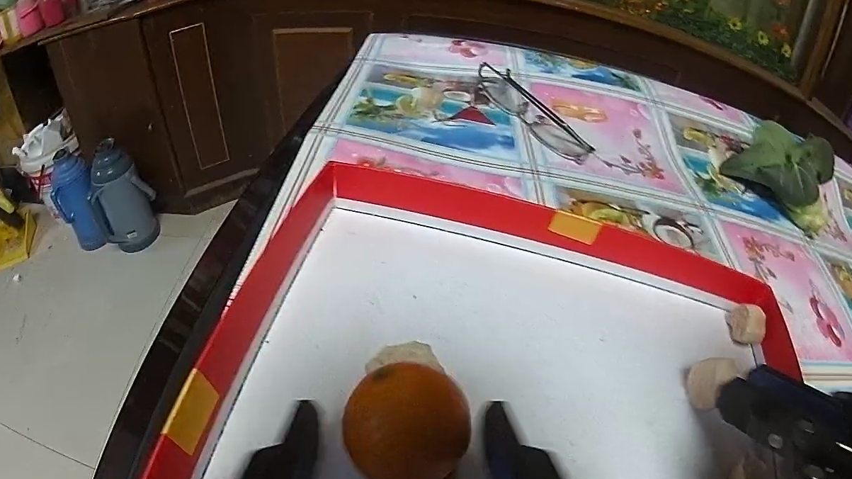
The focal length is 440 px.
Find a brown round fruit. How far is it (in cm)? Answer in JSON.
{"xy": [407, 427], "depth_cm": 10.1}
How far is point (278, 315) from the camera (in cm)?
16.9
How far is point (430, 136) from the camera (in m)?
0.28
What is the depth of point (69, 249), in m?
1.17
